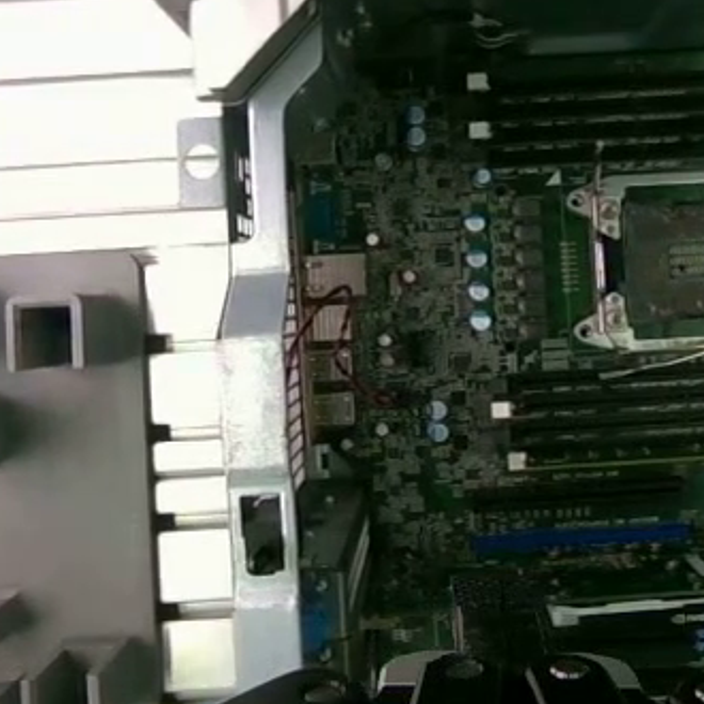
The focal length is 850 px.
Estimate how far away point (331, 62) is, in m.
0.25
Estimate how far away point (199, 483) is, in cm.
37.6
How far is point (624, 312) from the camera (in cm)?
35.9
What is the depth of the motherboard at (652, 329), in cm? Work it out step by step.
Actual span ~ 26.5 cm
Endpoints: (642, 61), (667, 679)
Apparent span = sqrt((667 - 642)**2 + (679 - 61)**2) = 619 px
Depth = focal length * actual span / apparent span = 850 * 26.5 / 619 = 36.4 cm
